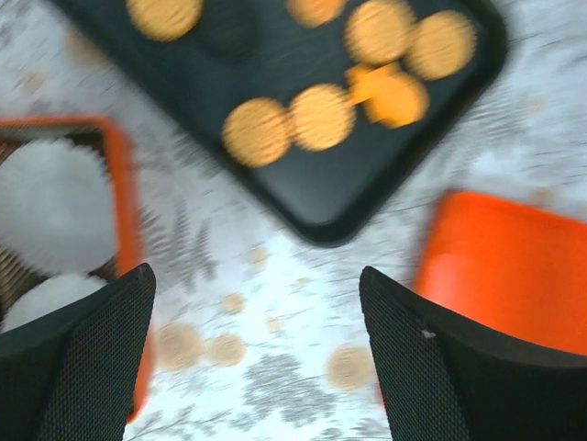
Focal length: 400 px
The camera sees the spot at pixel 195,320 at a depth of 30.9 cm.
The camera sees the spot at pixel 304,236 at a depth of 31.5 cm.
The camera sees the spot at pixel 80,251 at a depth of 27.0 cm.
